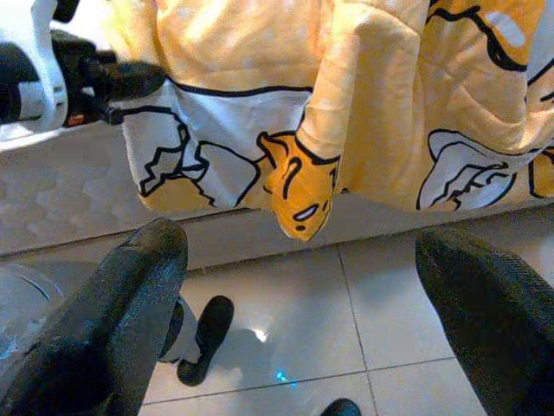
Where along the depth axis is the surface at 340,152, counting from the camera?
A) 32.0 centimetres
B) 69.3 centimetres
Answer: A) 32.0 centimetres
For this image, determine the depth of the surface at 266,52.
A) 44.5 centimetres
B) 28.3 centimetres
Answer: B) 28.3 centimetres
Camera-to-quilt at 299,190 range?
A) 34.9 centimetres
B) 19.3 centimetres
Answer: A) 34.9 centimetres
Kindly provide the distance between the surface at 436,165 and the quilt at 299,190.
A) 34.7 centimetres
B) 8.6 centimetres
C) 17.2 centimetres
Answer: C) 17.2 centimetres
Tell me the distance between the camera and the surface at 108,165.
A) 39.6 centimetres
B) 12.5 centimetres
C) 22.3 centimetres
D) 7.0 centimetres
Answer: A) 39.6 centimetres
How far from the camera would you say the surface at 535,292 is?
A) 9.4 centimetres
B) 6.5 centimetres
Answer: B) 6.5 centimetres
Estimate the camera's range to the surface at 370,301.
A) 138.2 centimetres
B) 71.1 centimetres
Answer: B) 71.1 centimetres
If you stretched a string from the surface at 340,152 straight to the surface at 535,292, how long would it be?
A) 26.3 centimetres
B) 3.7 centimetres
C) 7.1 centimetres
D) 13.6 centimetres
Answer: A) 26.3 centimetres
